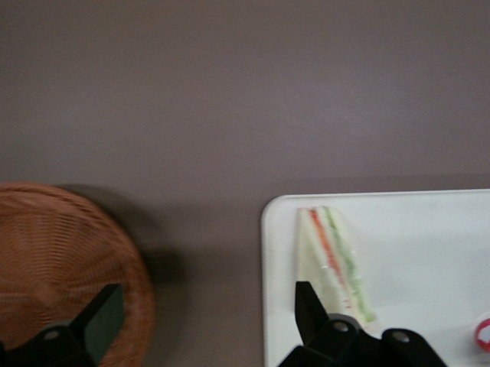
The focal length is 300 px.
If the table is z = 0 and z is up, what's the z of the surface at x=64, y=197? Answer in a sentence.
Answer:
It's 53 millimeters up.
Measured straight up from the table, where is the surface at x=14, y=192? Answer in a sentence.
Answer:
Its height is 52 millimeters.
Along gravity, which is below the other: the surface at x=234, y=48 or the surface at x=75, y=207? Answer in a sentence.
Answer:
The surface at x=234, y=48 is lower.
